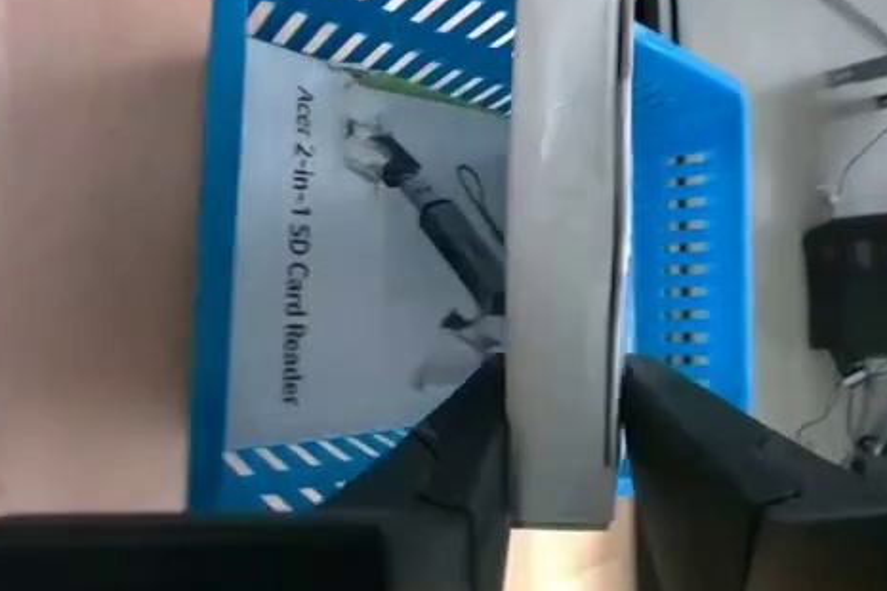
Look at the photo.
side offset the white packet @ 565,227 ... 0.5 cm left
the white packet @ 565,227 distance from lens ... 8.1 cm
